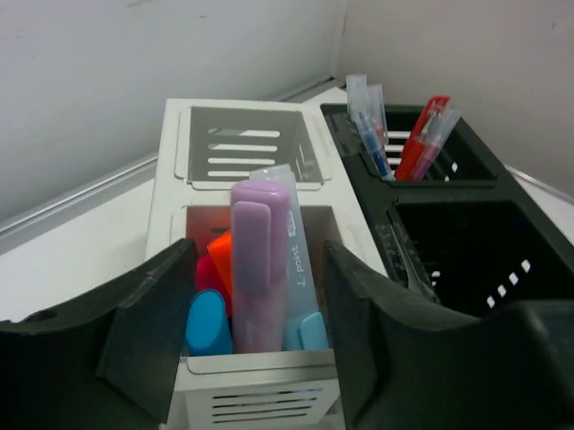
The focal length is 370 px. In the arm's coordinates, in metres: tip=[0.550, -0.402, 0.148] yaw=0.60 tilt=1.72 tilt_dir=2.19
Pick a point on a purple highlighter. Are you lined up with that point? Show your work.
Purple highlighter: pixel (255, 278)
Where the gripper would land if it went straight down: (257, 247)
Offset right in the picture ~ 0.000 m
Offset up in the picture ~ -0.012 m
Picture right, in the arm's axes = (cos(yaw), sin(yaw)) = (cos(0.60), sin(0.60)) = (0.825, 0.565)
Picture up, in the arm's axes = (-sin(yaw), cos(yaw)) = (-0.565, 0.825)
Move = offset right * picture right + offset up * picture up = 0.000 * (0.825, 0.565) + (-0.012) * (-0.565, 0.825) = (0.007, -0.010) m
Target = tip + move = (0.550, -0.402) + (0.007, -0.010) = (0.557, -0.412) m
Length of the move = sqrt(0.007**2 + (-0.010)**2) = 0.012 m
Lined up (within 0.02 m)? 0.012 < 0.02, so yes
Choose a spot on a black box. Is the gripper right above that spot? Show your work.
Black box: pixel (460, 249)
Where the gripper would land if it went straight down: (257, 247)
Offset right in the picture ~ 0.132 m
Offset up in the picture ~ 0.057 m
Picture right, in the arm's axes = (cos(yaw), sin(yaw)) = (cos(0.60), sin(0.60)) = (0.825, 0.565)
Picture up, in the arm's axes = (-sin(yaw), cos(yaw)) = (-0.565, 0.825)
Move = offset right * picture right + offset up * picture up = 0.132 * (0.825, 0.565) + 0.057 * (-0.565, 0.825) = (0.077, 0.122) m
Target = tip + move = (0.550, -0.402) + (0.077, 0.122) = (0.627, -0.280) m
Length of the move = sqrt(0.077**2 + 0.122**2) = 0.144 m
Lined up (within 0.02 m)? 0.144 >= 0.02, so no
